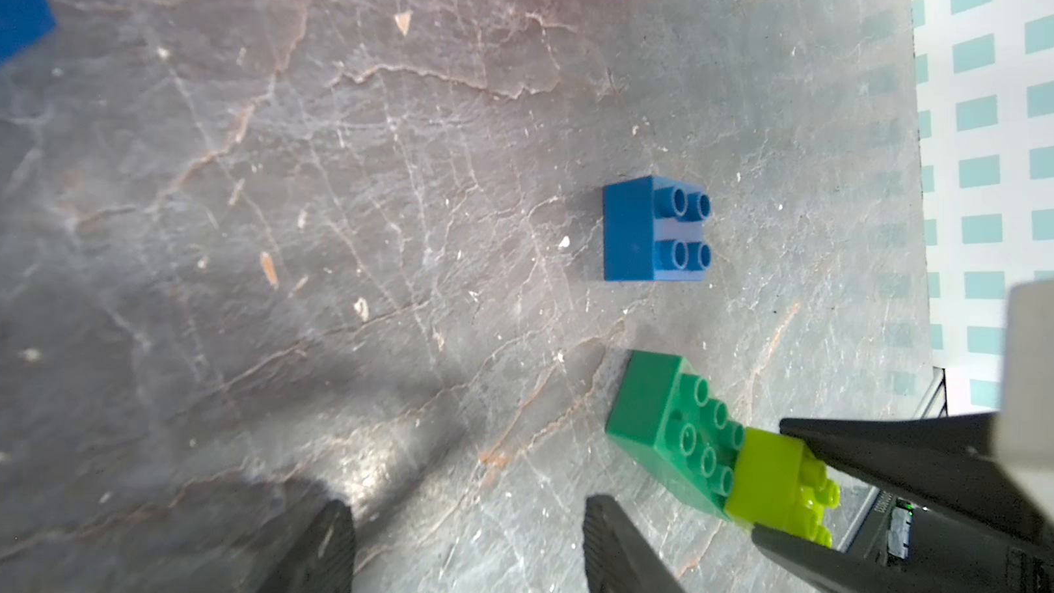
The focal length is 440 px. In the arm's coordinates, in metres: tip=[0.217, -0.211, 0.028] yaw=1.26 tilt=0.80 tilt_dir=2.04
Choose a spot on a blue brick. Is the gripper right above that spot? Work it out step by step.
Blue brick: pixel (656, 228)
Going straight down, the gripper lands at: (421, 498)
Gap right in the image ≈ 0.076 m
Gap up in the image ≈ 0.067 m
Image right, in the arm's axes = (cos(yaw), sin(yaw)) = (cos(1.26), sin(1.26)) = (0.306, 0.952)
Image up, in the arm's axes = (-sin(yaw), cos(yaw)) = (-0.952, 0.306)
Move = gap right × image right + gap up × image up = 0.076 × (0.306, 0.952) + 0.067 × (-0.952, 0.306) = (-0.041, 0.093) m
Target = tip + move = (0.217, -0.211) + (-0.041, 0.093) = (0.176, -0.118) m
Length of the move = √((-0.041)² + 0.093²) = 0.102 m
Lined up (within 0.02 m)? 0.102 ≥ 0.02, so no
